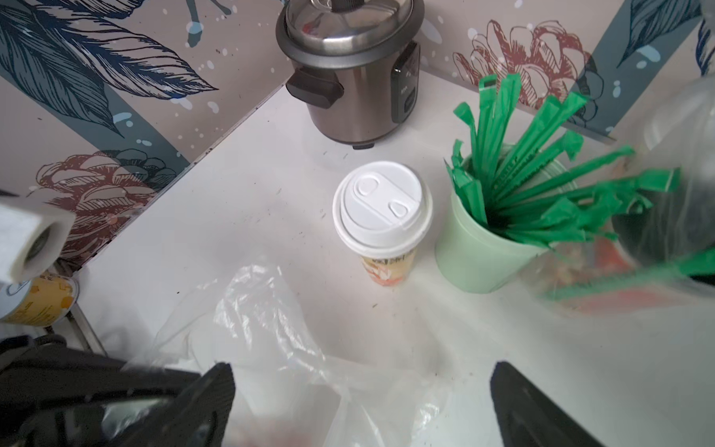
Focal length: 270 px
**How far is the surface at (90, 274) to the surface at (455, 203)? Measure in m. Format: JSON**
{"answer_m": 0.584}

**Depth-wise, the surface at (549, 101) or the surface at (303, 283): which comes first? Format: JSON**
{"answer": "surface at (549, 101)"}

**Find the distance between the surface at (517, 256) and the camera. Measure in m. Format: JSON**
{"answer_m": 0.234}

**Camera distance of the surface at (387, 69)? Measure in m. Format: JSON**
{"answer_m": 0.359}

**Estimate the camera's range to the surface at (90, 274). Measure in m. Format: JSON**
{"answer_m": 0.452}

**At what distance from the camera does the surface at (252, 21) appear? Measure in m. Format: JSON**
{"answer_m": 0.549}

